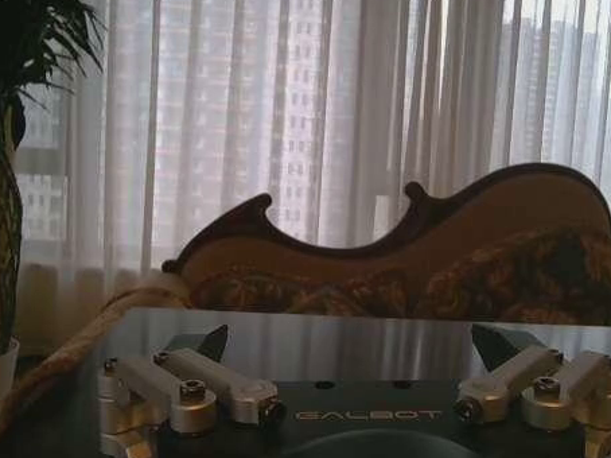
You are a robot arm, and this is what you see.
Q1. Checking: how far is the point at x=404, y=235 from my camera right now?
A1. 6.5 ft

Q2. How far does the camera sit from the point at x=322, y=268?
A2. 6.1 ft

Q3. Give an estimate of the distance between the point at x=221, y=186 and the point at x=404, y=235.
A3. 3.1 ft

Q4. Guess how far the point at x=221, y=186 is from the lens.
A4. 8.2 ft

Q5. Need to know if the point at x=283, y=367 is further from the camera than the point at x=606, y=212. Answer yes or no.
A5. no

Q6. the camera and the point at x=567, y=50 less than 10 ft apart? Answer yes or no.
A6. yes

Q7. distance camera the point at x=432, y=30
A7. 8.2 ft

